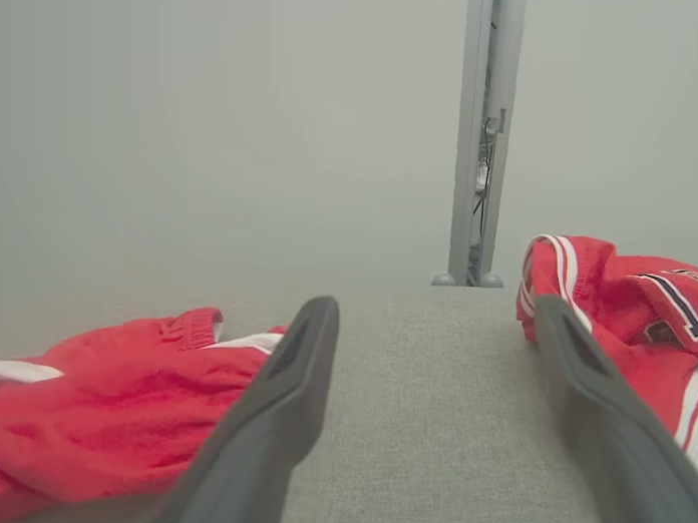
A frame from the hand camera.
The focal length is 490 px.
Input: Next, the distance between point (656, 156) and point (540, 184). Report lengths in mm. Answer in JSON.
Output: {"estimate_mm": 176}
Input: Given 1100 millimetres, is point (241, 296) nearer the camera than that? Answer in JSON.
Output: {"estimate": true}
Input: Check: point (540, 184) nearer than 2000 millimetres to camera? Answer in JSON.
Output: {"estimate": true}
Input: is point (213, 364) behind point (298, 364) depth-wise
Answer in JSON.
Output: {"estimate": true}
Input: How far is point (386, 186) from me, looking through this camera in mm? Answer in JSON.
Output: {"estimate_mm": 731}
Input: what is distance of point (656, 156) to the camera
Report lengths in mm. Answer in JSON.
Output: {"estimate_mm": 659}
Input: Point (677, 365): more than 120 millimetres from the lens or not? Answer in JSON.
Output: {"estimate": true}
